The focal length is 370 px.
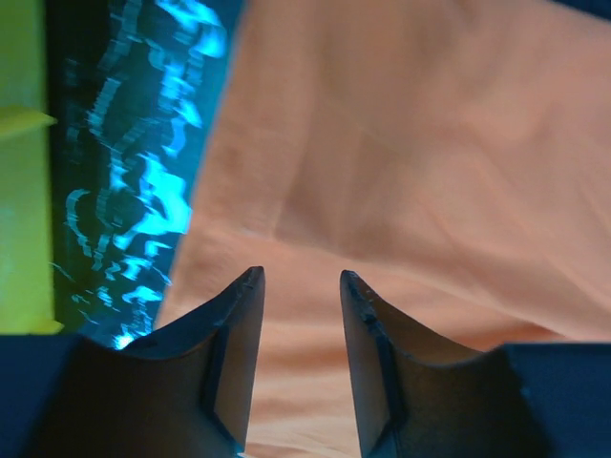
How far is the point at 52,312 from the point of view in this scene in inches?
8.78

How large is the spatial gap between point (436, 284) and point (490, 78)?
0.09 metres

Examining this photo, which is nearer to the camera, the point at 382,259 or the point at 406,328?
the point at 406,328

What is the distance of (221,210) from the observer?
0.556 feet

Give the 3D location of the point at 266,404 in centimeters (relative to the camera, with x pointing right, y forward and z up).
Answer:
(-2.6, 24.3, -11.3)

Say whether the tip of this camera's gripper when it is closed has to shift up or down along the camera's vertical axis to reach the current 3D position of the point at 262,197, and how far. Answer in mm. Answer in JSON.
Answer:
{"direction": "up", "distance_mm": 34}

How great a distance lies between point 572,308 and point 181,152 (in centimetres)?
18.9

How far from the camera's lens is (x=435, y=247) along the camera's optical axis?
165 millimetres

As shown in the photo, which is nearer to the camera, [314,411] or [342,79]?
[342,79]

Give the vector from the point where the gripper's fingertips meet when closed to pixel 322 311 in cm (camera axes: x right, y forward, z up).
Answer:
(1.0, 4.6, -2.2)

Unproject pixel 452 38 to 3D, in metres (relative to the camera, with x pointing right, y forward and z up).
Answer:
(0.050, 0.126, 0.067)

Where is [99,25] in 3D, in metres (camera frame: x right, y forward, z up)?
(-0.077, 0.137, 0.077)

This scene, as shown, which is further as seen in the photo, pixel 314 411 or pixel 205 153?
pixel 314 411

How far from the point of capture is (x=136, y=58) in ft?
0.47

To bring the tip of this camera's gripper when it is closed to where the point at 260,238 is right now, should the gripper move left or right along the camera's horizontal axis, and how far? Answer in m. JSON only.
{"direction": "left", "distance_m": 0.020}

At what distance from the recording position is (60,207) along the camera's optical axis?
0.18m

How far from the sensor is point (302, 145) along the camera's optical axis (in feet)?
0.50

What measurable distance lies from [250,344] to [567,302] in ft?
0.47

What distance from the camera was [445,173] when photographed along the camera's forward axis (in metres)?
0.15

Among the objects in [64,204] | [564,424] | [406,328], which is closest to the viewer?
[564,424]

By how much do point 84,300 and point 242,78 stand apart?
0.527 feet

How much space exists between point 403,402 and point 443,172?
10.8 cm

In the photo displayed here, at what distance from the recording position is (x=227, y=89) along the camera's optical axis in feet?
0.47

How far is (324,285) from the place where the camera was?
18.5 centimetres

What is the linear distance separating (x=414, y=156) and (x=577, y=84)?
5.9cm

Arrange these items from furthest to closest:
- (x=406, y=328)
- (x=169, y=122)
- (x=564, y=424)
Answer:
1. (x=169, y=122)
2. (x=406, y=328)
3. (x=564, y=424)

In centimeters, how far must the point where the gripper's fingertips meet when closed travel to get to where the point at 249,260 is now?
4.2
